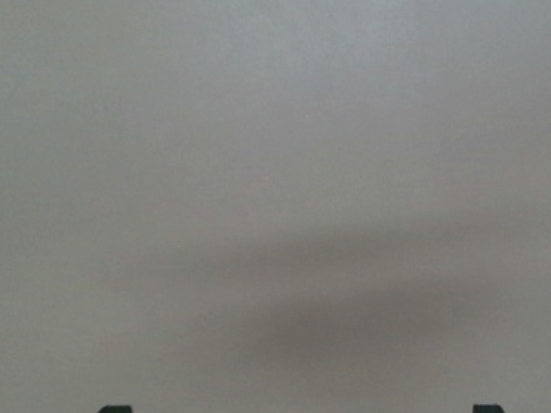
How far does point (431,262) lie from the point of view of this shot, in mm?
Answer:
Roughly 574 mm.
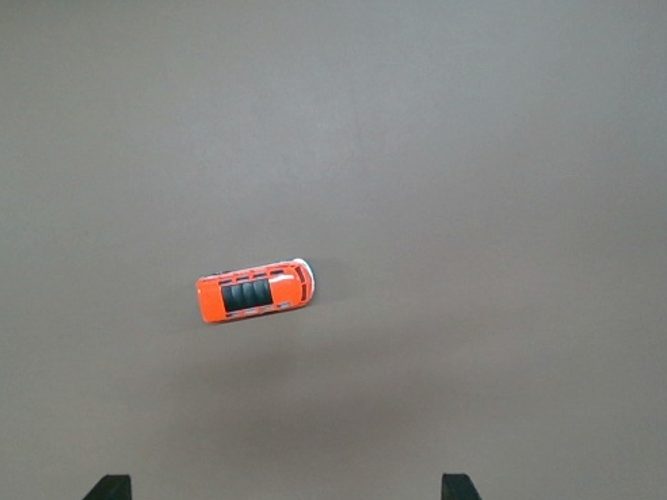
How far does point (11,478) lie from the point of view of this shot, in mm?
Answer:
Roughly 592 mm.
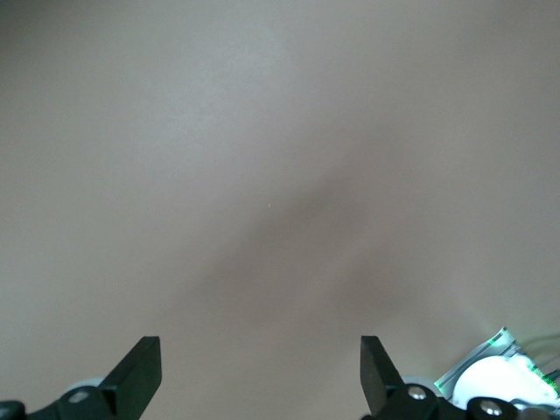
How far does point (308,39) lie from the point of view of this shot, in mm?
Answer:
Roughly 477 mm.
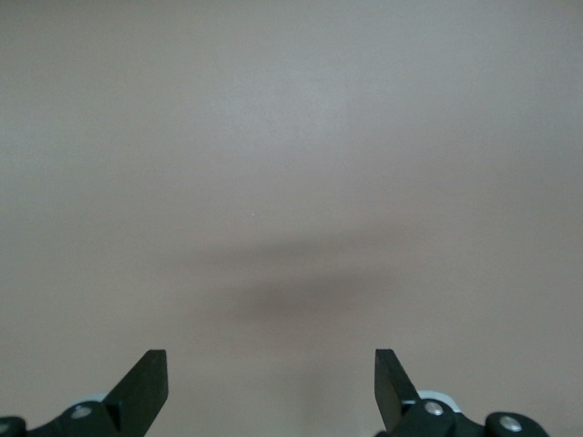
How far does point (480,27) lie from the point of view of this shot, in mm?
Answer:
Roughly 518 mm.
